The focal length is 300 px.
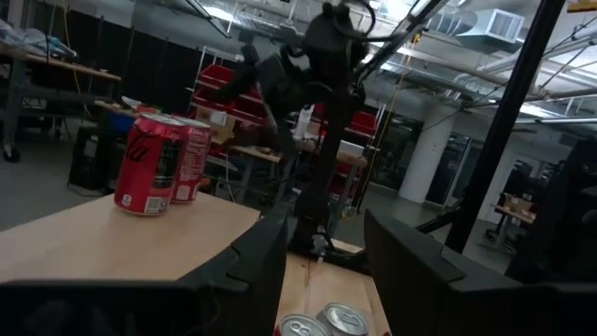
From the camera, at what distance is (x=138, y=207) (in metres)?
0.376

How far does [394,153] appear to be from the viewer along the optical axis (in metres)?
4.819

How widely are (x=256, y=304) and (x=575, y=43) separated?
3.963 m

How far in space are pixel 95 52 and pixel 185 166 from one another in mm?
3955

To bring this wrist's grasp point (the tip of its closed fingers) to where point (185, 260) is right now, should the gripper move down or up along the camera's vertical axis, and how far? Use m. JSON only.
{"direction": "down", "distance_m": 0.079}

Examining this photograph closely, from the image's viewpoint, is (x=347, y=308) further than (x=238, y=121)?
No

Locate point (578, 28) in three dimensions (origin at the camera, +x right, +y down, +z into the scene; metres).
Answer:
(2.539, -1.296, 2.734)

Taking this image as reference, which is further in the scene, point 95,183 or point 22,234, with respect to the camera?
point 95,183

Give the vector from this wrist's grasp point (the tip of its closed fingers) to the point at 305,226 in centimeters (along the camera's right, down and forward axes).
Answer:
(0.3, 12.3, 66.5)

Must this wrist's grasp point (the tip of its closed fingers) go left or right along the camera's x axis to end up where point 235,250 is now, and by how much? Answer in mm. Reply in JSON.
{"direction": "left", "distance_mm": 26}

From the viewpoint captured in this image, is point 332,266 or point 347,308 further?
point 332,266

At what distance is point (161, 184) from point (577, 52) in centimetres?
400.3

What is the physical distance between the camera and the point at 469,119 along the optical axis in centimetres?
472.0

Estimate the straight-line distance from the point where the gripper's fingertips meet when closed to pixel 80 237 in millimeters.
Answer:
306

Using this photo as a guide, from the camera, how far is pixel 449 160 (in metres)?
4.798

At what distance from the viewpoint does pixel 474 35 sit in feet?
9.608

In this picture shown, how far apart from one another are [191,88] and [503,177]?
15.271 ft

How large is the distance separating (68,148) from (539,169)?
644.4 centimetres

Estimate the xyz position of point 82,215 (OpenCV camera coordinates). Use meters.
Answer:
(-0.248, 0.052, 0.340)

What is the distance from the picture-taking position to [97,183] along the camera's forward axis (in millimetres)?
2637

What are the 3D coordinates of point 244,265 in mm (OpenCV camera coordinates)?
(-12, 20, 65)

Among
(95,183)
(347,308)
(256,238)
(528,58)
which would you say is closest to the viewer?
(256,238)

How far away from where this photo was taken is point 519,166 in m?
4.579

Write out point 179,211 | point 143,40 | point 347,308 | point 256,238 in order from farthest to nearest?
point 143,40 > point 179,211 > point 347,308 > point 256,238

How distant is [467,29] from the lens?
9.586 feet

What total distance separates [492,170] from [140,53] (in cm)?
384.7

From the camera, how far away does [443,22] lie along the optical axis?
2996 millimetres
